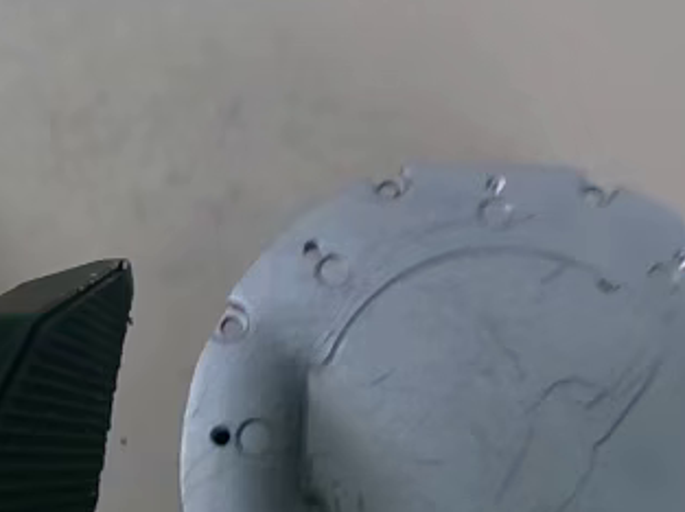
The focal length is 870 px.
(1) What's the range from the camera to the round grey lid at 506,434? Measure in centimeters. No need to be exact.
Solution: 11 centimeters
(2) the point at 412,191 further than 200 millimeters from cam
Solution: no
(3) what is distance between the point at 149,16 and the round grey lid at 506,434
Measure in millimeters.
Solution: 154 millimeters
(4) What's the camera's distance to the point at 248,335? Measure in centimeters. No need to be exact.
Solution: 12 centimeters
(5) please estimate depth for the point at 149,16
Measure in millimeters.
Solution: 219 millimeters
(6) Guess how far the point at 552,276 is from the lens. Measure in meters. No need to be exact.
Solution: 0.12 meters
